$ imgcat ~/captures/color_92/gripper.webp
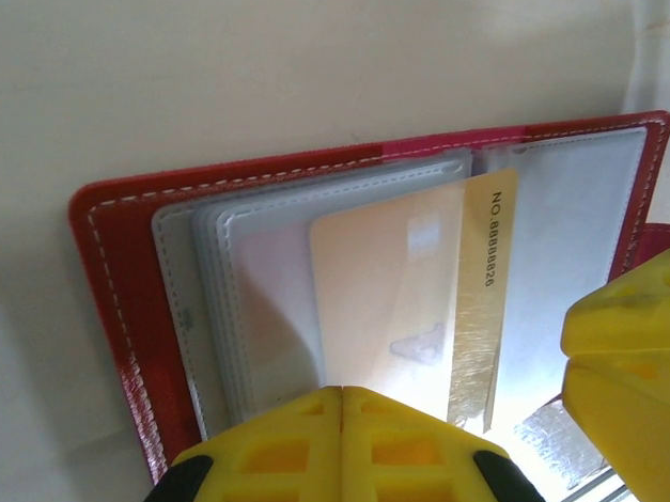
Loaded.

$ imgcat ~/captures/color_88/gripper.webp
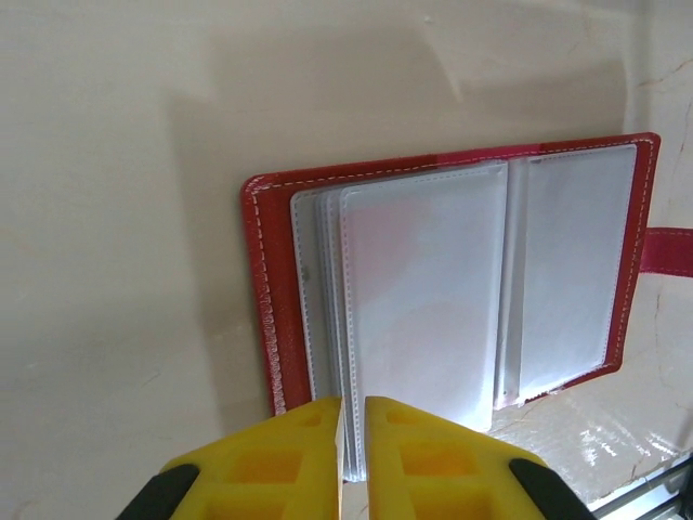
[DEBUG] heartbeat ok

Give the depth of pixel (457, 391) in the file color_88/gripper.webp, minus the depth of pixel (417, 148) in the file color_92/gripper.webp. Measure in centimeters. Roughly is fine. 5 centimeters.
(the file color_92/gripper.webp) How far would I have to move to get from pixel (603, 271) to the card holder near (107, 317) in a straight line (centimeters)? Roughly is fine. 14 centimeters.
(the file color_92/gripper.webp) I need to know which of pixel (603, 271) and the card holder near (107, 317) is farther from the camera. Pixel (603, 271).
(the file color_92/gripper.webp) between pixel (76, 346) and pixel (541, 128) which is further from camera Pixel (541, 128).
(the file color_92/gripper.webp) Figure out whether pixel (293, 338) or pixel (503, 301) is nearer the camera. Pixel (293, 338).
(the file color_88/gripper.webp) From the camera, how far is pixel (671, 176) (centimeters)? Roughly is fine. 18 centimeters.
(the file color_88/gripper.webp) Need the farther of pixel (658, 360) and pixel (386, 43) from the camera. Pixel (658, 360).
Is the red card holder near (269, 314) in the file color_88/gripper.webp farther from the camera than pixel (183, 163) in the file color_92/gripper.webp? Yes.
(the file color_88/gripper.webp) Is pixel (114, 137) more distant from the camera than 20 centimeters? No.
